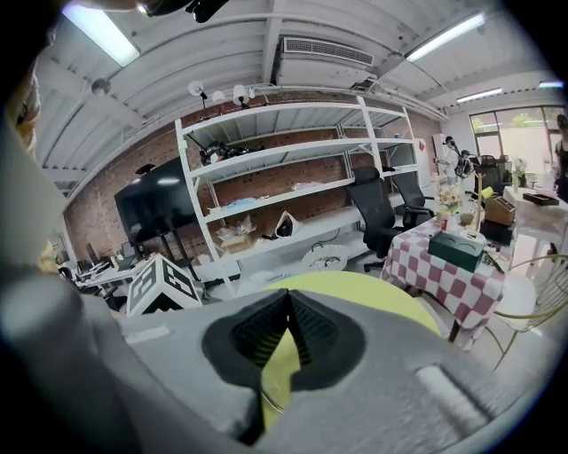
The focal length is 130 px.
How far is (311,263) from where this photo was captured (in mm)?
1386

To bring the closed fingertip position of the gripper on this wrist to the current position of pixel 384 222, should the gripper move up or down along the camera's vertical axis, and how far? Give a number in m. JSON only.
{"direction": "up", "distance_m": 0.068}

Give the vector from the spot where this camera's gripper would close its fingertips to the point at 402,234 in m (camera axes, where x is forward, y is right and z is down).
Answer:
(0.589, 0.742, 0.017)

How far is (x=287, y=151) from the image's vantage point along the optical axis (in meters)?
1.124

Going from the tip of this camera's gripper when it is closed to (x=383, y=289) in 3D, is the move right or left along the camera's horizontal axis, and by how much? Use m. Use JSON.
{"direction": "right", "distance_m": 0.306}

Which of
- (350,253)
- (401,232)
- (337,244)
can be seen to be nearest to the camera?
(401,232)

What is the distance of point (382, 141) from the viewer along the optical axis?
4.276 ft

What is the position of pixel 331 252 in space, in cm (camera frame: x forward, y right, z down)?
(137.6, 47.8, 30.7)

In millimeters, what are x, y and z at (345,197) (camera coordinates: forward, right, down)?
(2056, 957, -428)

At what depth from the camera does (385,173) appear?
4.558 ft

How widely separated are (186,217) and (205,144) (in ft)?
2.933

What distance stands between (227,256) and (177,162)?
1.114 metres

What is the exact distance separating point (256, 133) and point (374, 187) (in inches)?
60.27

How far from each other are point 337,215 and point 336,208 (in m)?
0.421

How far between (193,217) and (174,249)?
0.922m

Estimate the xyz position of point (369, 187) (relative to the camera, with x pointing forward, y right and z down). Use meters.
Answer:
(1.225, 0.850, -0.370)

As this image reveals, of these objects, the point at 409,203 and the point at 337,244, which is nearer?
the point at 409,203

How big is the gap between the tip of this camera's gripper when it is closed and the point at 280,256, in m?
1.853

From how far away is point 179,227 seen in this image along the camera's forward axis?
48.80 inches

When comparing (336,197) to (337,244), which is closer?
(337,244)

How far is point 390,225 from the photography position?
47.35 inches

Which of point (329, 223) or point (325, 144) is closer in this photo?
point (325, 144)

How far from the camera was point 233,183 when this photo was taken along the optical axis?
168.7cm

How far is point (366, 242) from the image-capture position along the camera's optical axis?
115.9 centimetres

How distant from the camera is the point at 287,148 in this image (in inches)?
44.00

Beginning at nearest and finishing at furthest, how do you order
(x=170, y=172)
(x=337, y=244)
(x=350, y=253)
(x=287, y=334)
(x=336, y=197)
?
(x=287, y=334) < (x=170, y=172) < (x=350, y=253) < (x=337, y=244) < (x=336, y=197)

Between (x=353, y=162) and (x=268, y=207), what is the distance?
5.047 ft
